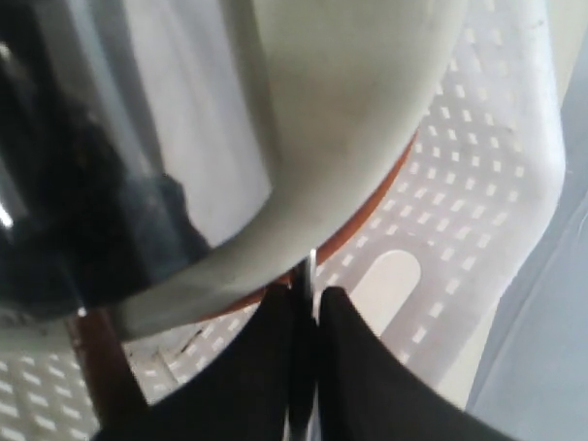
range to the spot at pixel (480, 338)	36.9 cm
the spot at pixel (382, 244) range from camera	17.7 cm
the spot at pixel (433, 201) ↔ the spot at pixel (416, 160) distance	1.9 cm
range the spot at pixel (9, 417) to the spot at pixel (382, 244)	12.4 cm
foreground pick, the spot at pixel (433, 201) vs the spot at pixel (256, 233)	the spot at pixel (256, 233)
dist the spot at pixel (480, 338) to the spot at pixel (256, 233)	32.5 cm
